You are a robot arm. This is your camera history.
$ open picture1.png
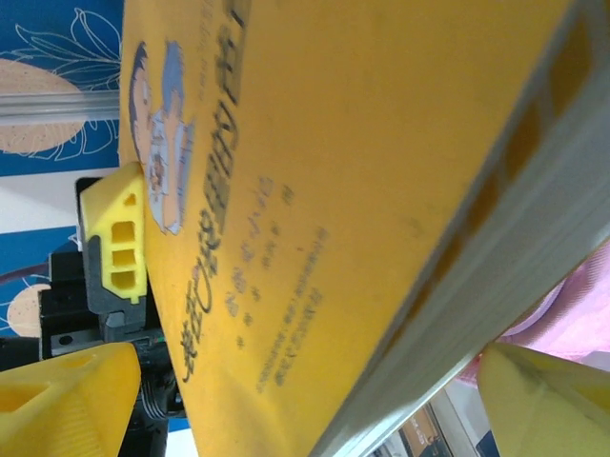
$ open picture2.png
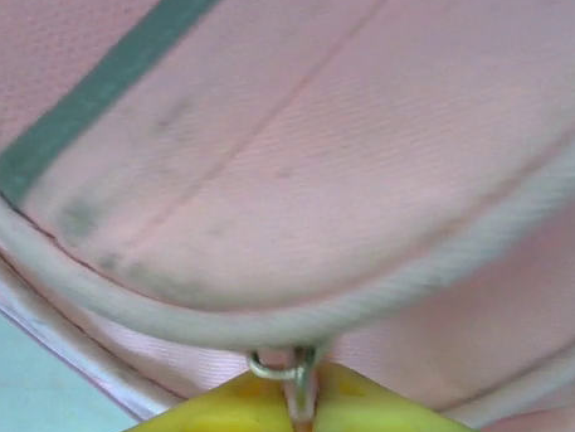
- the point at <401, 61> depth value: 3.5 inches.
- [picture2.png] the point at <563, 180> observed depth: 2.9 inches.
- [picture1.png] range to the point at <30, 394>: 2.8 inches.
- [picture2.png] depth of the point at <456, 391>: 5.1 inches.
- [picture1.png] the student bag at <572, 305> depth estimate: 8.4 inches.
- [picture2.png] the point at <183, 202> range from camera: 3.4 inches.
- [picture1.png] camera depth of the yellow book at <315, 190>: 2.3 inches.
